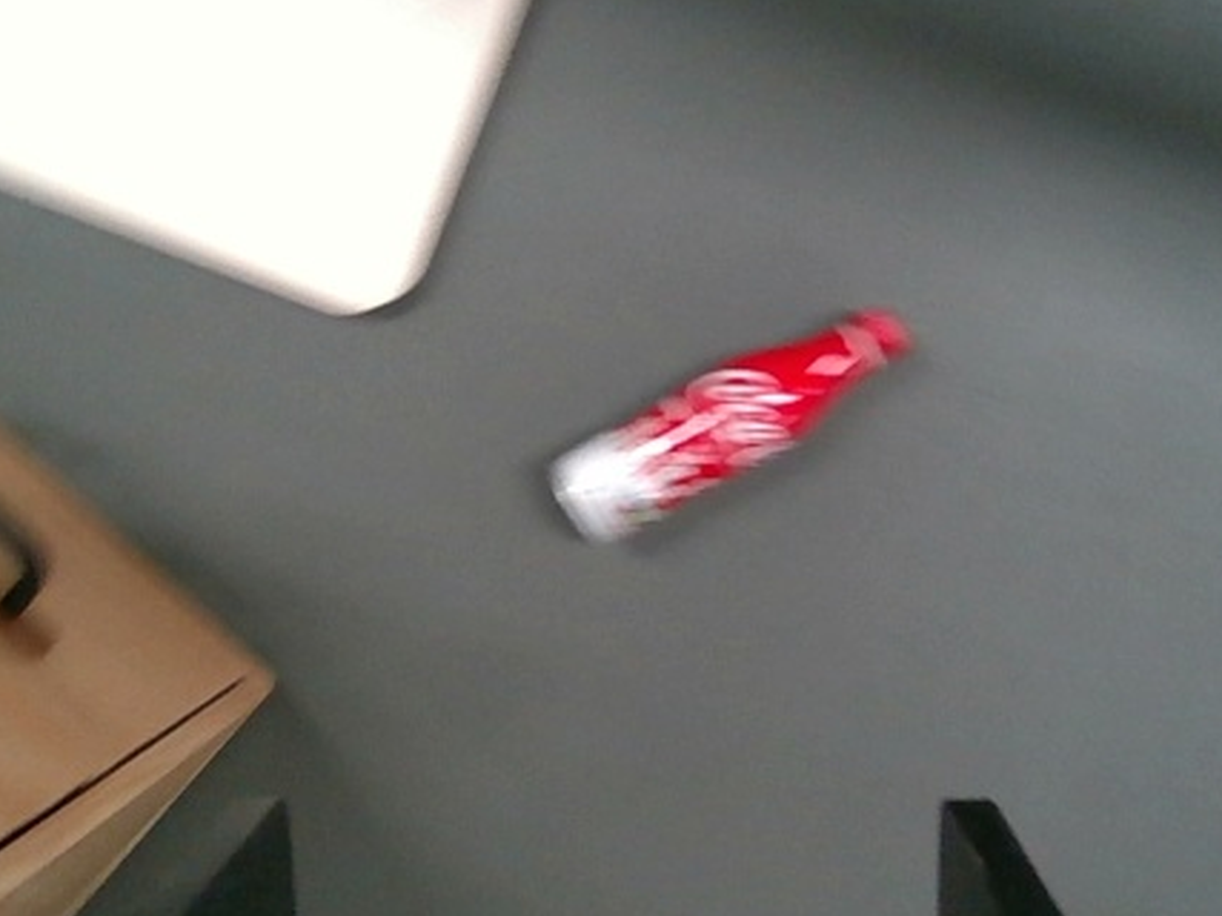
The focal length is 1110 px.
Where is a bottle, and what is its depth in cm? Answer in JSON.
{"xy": [731, 422], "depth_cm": 57.0}
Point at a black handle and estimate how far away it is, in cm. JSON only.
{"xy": [21, 588], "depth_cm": 49.4}
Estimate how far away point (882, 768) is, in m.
0.62
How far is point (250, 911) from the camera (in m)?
0.13
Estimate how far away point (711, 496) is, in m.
0.61
